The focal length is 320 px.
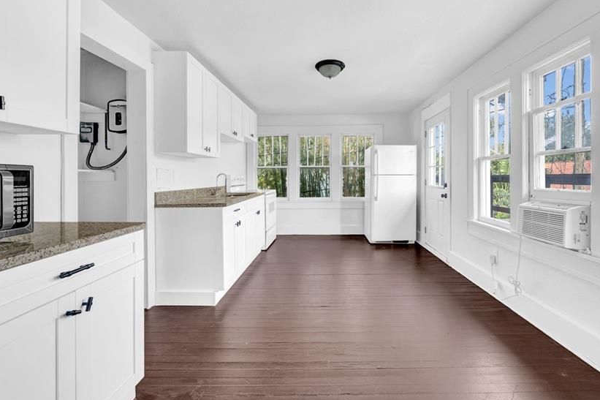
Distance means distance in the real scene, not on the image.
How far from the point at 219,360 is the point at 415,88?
404cm

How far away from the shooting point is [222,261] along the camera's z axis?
297 cm

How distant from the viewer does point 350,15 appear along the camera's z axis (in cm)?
234

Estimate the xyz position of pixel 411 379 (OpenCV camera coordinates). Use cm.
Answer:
(65, 102, 184)

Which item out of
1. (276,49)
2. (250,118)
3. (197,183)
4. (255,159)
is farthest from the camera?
(255,159)

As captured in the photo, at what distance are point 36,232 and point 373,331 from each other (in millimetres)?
2112

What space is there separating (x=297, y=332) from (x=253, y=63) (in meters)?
2.73

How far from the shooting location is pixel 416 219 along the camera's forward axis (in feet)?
18.4

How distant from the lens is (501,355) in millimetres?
2018

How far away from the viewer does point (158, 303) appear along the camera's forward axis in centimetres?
304

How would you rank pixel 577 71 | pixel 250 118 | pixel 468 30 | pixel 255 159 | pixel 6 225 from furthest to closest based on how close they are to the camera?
pixel 255 159, pixel 250 118, pixel 468 30, pixel 577 71, pixel 6 225

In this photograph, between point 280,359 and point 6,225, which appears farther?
point 280,359

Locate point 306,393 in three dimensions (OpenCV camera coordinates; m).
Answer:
(0.04, 1.03, 1.75)

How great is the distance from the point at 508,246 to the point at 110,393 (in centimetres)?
297

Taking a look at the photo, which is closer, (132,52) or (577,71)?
(577,71)

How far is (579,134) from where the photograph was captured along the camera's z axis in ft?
6.74

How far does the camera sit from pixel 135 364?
1.72 meters

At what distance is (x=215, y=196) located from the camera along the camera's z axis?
4.40 m

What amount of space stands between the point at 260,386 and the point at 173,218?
171 cm

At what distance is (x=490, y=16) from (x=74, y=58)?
2.77m

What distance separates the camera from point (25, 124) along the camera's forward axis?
4.57 ft

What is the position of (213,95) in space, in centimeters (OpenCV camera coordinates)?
(-95, -117, 354)

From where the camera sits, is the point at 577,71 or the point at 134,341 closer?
the point at 134,341
